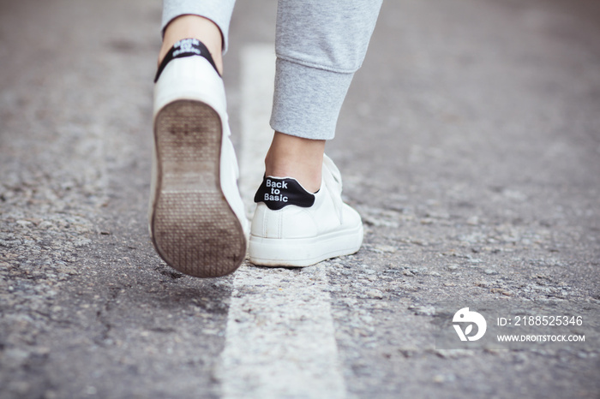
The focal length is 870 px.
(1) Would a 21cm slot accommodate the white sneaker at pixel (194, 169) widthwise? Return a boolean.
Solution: true
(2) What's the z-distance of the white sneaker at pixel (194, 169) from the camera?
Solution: 92.2cm
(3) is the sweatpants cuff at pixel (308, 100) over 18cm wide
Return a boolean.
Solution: false
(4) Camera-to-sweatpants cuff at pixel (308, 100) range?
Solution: 103.8cm
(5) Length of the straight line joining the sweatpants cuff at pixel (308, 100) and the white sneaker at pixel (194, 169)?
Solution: 19.0cm
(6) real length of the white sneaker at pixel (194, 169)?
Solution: 25.0cm
